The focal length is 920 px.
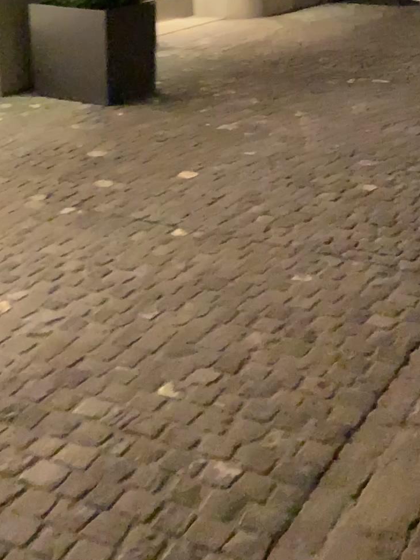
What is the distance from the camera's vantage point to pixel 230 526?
2.10 meters

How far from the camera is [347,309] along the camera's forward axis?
3.17 m

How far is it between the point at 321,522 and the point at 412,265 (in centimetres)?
162

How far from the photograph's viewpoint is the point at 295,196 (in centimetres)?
427

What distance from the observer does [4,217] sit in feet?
13.1

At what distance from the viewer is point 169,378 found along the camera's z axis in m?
2.71

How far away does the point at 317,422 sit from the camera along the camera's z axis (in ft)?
8.25

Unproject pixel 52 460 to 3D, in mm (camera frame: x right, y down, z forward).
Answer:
(-399, 459, 2312)

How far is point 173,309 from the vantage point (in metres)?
3.15

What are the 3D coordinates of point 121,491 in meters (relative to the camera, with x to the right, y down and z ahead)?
(-0.21, 0.51, 2.20)

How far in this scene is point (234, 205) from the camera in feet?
13.6

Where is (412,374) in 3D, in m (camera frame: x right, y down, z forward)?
(0.60, 0.28, 2.76)

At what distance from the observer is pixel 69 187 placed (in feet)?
14.4
